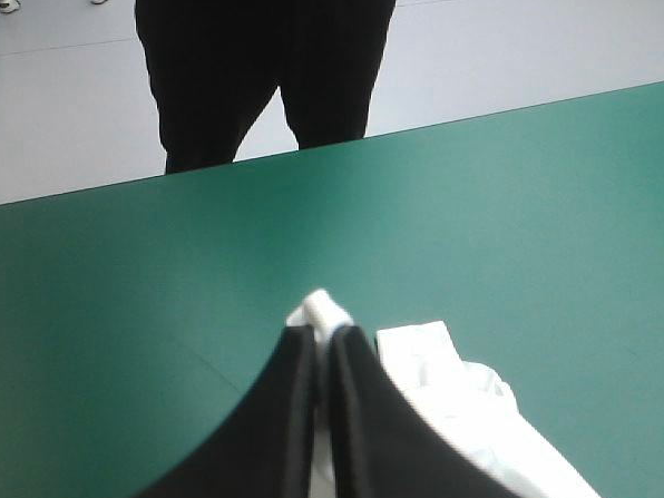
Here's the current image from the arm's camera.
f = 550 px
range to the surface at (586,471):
47 centimeters
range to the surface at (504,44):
238 centimeters
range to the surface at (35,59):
216 centimeters
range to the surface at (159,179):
64 centimeters
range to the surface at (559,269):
60 centimeters
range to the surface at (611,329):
55 centimeters
